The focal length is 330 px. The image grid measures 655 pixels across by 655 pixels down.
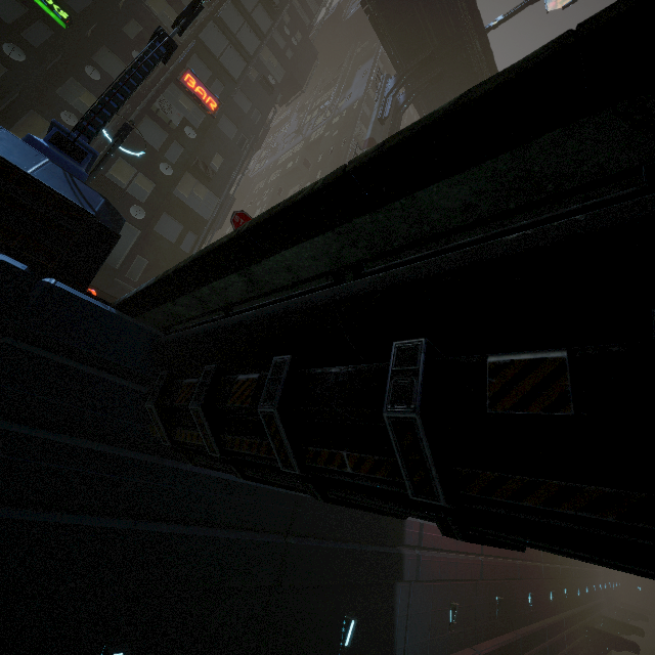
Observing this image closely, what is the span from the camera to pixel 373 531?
9.07m

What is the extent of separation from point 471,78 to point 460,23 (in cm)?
344

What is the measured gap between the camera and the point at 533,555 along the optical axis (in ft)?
67.4

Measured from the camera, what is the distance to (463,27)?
2109 centimetres

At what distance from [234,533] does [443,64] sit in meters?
29.8

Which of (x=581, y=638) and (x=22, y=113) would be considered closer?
(x=22, y=113)

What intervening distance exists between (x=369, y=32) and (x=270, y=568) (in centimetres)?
5420

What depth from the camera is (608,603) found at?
43.7m

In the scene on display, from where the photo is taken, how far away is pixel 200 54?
62.2 ft

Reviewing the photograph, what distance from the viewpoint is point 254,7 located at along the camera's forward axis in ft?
75.4

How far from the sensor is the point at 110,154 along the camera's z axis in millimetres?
9984

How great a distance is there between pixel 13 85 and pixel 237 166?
35.7 ft

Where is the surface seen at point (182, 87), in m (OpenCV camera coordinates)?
(-7.88, -13.05, 17.81)

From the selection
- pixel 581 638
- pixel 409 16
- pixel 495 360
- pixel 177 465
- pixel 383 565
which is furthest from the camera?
pixel 581 638

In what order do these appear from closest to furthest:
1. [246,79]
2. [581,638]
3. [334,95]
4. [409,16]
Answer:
[409,16] → [246,79] → [581,638] → [334,95]

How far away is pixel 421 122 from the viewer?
184cm

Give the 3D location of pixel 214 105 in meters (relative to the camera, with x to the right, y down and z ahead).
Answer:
(-6.60, -12.93, 19.11)

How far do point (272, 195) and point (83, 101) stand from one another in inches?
857

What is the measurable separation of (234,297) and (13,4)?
1867cm

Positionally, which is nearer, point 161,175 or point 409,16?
point 161,175

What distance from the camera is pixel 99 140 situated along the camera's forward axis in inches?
598

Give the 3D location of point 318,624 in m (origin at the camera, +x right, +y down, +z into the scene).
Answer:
(-0.20, 6.79, 7.48)
